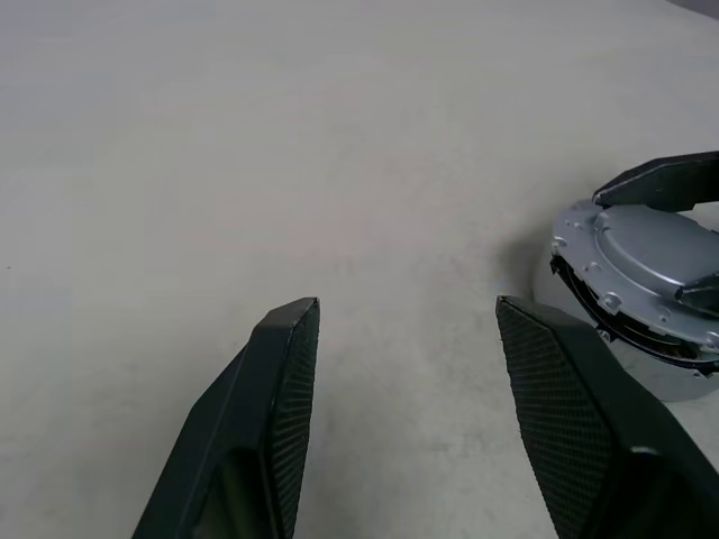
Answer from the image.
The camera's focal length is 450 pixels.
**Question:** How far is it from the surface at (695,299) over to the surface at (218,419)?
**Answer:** 0.166 metres.

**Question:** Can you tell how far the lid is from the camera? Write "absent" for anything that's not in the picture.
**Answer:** 0.171 metres.

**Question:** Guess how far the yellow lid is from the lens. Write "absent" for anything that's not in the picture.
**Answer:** absent

